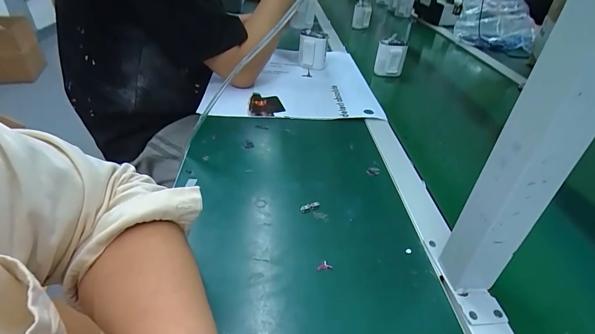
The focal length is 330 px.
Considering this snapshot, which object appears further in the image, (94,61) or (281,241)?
(94,61)

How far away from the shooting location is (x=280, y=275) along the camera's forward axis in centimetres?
33.0

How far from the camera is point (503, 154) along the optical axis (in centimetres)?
25.5

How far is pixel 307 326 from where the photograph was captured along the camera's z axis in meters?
0.290

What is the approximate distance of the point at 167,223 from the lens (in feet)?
0.940

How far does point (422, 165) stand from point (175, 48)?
3.843 feet

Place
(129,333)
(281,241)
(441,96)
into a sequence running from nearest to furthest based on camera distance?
(129,333)
(281,241)
(441,96)

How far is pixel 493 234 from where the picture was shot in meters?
0.280

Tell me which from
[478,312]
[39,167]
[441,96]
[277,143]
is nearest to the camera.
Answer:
[39,167]

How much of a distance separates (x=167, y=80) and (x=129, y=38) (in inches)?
4.26

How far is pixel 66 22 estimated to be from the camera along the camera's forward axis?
67.3 cm

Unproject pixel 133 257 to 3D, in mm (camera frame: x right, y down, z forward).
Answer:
(-123, 68, 250)

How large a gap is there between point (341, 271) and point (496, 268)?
0.144m

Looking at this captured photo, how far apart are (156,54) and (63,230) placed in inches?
20.31

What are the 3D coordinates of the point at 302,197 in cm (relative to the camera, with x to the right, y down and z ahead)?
(0.7, 3.8, 42.2)

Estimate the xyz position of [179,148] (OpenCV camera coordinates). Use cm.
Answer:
(-25.2, -4.0, 70.8)

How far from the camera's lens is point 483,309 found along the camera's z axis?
30.8 centimetres

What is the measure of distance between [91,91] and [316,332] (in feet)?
2.248

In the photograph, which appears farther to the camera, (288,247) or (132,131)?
(132,131)

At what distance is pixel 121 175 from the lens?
12.07 inches

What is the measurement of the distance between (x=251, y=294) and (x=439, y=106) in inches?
46.53

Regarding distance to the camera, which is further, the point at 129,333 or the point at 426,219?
the point at 426,219

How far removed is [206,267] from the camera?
0.333 meters
